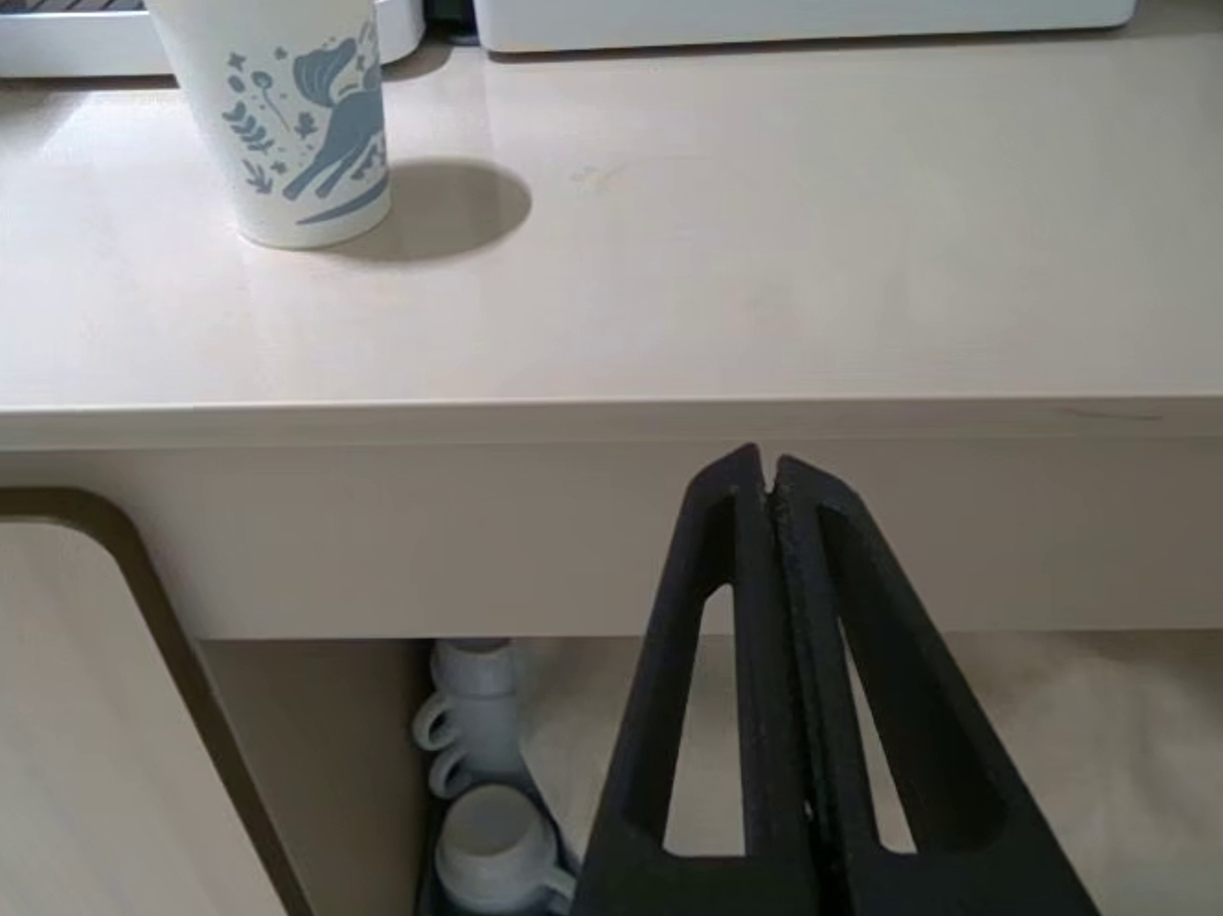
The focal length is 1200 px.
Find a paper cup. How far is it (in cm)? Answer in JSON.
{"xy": [267, 26], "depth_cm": 34.4}
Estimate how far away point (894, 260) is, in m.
0.387
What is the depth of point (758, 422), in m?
0.338
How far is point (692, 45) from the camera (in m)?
0.512
